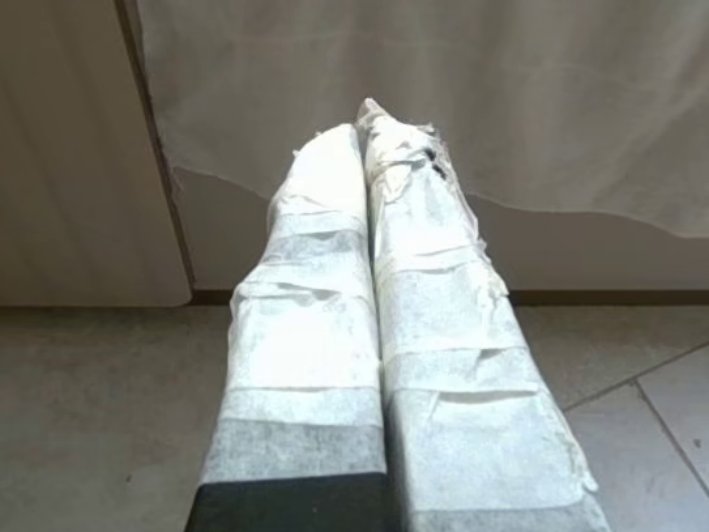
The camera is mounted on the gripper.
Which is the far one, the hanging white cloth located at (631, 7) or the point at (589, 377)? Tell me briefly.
It would be the point at (589, 377).

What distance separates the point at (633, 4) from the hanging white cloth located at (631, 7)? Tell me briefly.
About 0.2 cm.

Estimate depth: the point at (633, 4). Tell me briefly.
It's roughly 41.4 cm from the lens.

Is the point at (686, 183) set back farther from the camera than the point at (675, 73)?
yep

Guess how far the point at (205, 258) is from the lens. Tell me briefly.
That's 64.8 cm.

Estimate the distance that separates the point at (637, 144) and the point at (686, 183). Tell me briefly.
About 5.5 cm apart.

